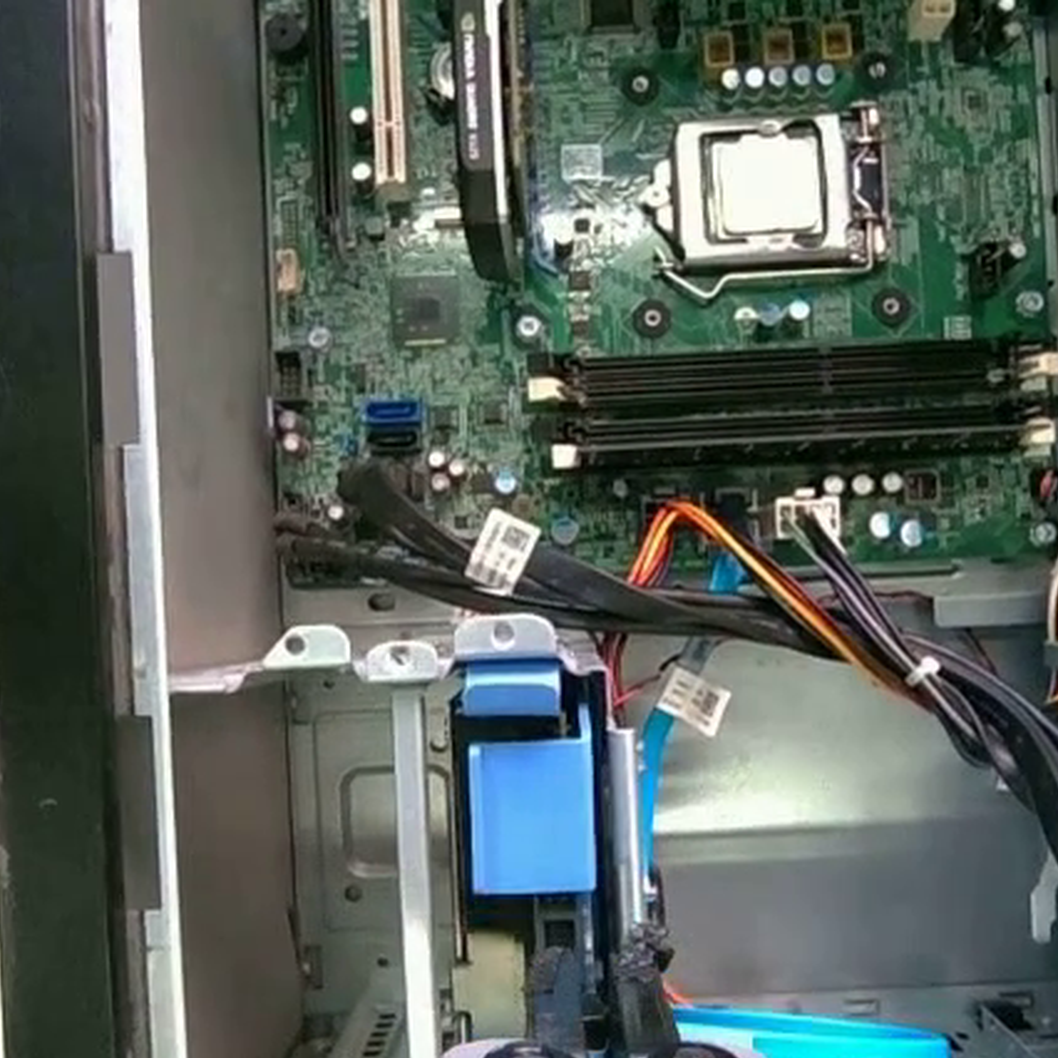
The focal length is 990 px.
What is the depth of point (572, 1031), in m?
0.14
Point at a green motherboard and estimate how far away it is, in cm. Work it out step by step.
Pixel: (592, 378)
Endpoints: (274, 284), (1046, 284)
Apparent span = 1046 - 274 = 772 px
Physical span ≈ 24.2 cm
Depth = focal length × physical span / apparent span = 990 × 24.2 / 772 = 31.0 cm
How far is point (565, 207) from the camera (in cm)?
30.9
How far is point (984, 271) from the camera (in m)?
0.30
